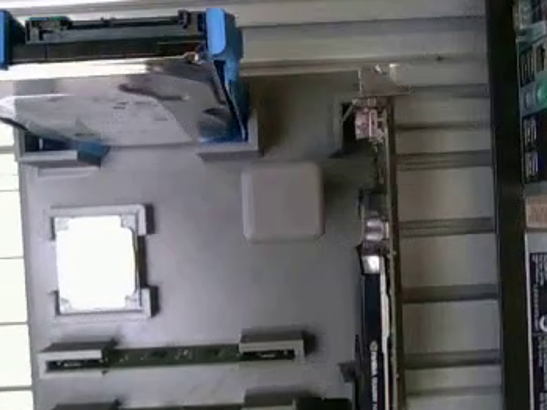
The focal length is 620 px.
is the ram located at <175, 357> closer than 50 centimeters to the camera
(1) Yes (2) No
1
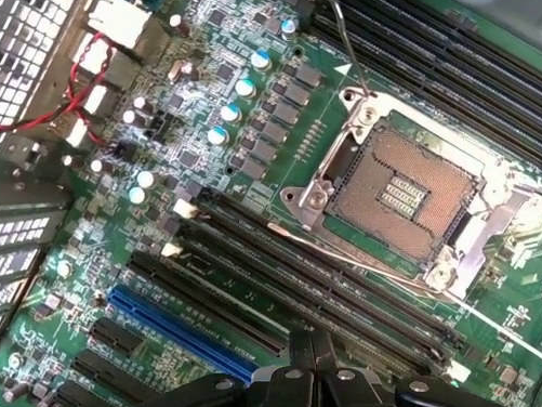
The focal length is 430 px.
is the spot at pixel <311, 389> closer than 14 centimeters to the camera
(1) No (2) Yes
2
